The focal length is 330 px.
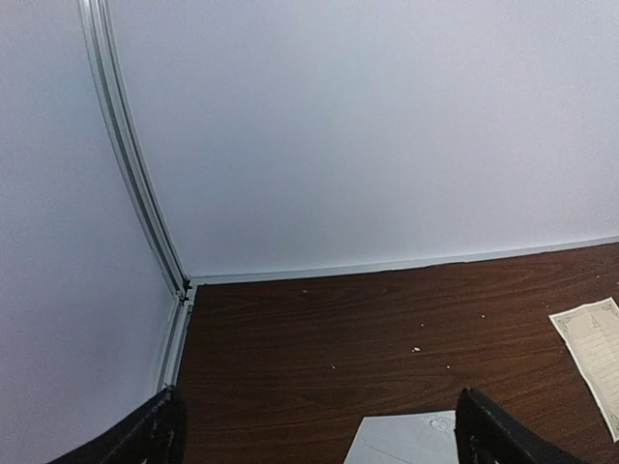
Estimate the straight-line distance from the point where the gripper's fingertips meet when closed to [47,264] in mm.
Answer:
330

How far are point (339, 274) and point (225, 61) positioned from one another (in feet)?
1.32

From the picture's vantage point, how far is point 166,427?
0.259 feet

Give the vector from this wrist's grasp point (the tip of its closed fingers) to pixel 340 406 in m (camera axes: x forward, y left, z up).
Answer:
(0.299, -0.029, -0.164)

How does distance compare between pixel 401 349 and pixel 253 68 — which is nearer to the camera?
pixel 253 68

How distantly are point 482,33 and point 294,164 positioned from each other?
1.174ft

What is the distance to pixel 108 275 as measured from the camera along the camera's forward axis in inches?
14.98

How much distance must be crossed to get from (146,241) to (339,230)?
0.34 meters

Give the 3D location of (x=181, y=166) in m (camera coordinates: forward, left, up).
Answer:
(0.475, 0.216, 0.119)

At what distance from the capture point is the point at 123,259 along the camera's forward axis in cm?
42.7

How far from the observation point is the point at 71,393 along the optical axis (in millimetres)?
256

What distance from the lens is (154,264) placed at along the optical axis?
0.53 meters

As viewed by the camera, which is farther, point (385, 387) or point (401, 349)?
point (401, 349)

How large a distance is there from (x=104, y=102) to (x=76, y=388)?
374 mm

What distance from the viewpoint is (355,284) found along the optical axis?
567 millimetres

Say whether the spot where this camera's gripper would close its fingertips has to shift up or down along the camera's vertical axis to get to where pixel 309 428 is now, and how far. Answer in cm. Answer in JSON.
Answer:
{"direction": "down", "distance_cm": 18.4}

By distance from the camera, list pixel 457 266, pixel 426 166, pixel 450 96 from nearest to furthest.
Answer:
pixel 450 96
pixel 426 166
pixel 457 266

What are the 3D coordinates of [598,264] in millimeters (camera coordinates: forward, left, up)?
(556, -642, -51)

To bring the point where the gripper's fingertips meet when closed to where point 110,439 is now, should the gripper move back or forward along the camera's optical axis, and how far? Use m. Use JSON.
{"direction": "back", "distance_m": 0.035}

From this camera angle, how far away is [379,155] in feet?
1.61

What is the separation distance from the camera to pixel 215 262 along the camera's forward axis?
59.4 cm

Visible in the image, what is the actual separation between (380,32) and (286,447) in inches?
21.84

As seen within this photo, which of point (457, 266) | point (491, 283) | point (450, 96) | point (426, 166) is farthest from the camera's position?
point (457, 266)

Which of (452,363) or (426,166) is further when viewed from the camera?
(426,166)

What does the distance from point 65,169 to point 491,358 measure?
629 millimetres

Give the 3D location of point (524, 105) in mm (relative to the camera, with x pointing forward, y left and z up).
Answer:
(442, -348, 230)

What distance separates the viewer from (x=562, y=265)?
0.57 m
